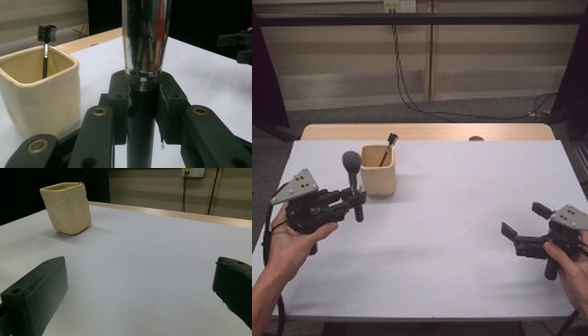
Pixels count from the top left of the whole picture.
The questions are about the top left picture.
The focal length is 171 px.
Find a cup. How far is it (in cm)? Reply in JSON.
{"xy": [36, 93], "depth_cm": 18.1}
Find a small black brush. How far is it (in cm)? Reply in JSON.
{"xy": [47, 34], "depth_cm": 24.3}
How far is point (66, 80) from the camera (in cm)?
21.0
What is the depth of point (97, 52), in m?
0.48
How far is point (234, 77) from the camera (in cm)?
45.6
